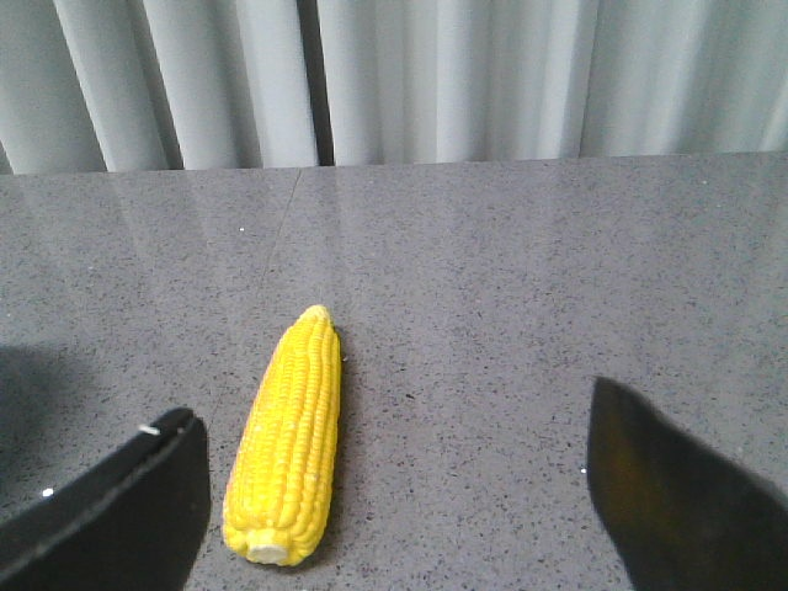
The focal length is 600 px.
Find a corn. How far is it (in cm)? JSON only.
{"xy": [277, 499], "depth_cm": 27.8}
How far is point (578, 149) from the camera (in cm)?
68.8
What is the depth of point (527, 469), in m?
0.339
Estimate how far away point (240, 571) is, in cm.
29.9
